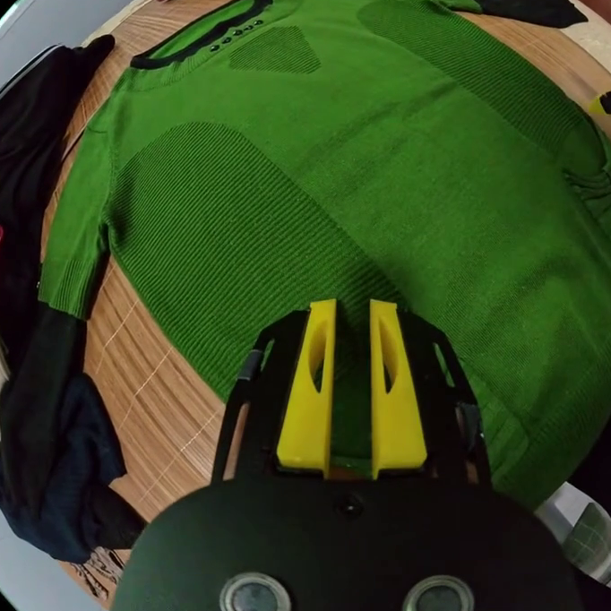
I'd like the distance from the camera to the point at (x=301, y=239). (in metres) About 0.168 m
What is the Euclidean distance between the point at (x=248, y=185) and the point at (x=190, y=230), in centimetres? About 5.7 cm
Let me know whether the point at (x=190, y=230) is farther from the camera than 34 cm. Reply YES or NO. NO
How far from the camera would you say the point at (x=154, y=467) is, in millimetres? About 190 mm
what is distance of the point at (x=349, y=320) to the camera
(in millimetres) About 157 mm
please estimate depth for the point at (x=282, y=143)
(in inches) About 6.9 in
